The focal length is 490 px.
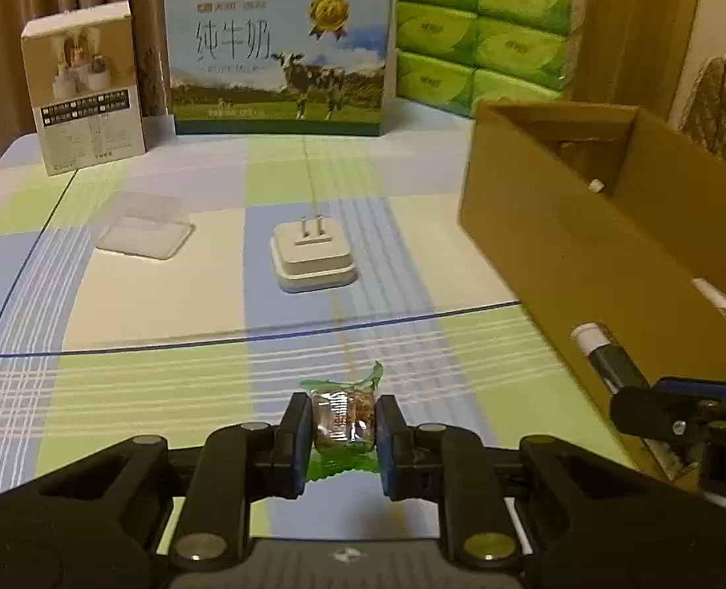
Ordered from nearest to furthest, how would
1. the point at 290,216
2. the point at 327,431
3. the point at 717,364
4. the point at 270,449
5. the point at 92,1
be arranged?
the point at 270,449
the point at 327,431
the point at 717,364
the point at 290,216
the point at 92,1

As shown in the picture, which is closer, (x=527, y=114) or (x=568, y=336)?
(x=568, y=336)

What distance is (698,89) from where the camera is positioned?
2.346ft

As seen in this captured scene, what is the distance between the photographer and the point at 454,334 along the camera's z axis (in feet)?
1.179

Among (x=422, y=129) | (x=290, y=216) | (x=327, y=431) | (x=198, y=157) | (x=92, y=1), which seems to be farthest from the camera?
(x=92, y=1)

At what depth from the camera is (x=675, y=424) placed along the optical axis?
15.5cm

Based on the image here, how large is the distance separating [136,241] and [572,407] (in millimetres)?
383

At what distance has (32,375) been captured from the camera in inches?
11.54

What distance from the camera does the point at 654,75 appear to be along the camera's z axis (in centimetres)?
80.0

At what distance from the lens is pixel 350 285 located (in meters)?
0.392

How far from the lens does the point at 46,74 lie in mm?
420

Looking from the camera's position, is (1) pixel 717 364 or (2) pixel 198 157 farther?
(2) pixel 198 157

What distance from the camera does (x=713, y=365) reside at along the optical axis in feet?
0.672

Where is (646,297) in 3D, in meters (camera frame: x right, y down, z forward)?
(0.161, 0.002, 0.248)

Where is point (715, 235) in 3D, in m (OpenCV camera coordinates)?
(0.333, -0.054, 0.379)

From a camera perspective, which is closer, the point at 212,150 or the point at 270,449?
the point at 270,449

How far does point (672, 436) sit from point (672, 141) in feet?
1.225

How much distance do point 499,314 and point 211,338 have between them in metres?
0.219

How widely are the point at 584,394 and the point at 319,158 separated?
1.263 feet

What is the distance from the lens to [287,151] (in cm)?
55.9

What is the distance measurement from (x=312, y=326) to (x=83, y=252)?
0.748 ft

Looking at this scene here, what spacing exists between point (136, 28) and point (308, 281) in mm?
1224

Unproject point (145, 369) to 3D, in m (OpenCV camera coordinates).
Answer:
(-0.147, 0.052, 0.312)
